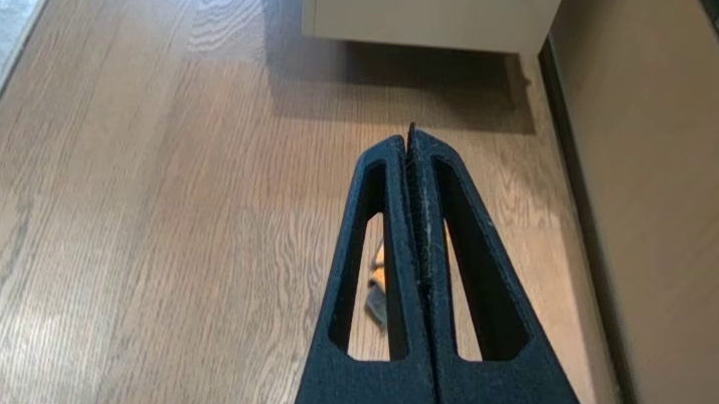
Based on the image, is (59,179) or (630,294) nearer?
(630,294)

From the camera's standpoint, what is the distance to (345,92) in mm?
1100

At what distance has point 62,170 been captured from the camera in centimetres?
94.0

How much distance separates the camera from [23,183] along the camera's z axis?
3.021ft

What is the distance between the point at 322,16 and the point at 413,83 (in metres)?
0.230

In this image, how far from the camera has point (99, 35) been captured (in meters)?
1.111

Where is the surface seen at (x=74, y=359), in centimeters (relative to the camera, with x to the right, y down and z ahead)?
(-34.8, 19.1, 78.3)

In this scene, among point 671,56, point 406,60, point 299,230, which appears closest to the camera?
point 671,56

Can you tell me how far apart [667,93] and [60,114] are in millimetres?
866

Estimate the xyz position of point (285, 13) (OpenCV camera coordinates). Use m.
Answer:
(-0.144, -0.359, 1.206)

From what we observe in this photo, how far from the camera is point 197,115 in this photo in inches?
40.62

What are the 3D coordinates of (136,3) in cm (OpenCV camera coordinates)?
(-41.6, -36.9, 117.1)

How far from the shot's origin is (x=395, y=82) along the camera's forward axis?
1.126m

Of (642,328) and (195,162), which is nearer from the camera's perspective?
(642,328)

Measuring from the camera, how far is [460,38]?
3.292 ft

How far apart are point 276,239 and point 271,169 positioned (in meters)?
0.128

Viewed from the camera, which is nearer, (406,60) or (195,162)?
(195,162)

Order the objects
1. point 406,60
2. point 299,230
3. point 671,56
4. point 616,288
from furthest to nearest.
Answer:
1. point 406,60
2. point 299,230
3. point 616,288
4. point 671,56

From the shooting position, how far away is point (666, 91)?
0.728 m

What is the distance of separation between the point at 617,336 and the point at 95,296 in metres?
0.668

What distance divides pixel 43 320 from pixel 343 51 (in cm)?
66.2

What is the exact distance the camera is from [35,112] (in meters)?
0.996

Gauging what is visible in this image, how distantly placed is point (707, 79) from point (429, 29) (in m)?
0.440
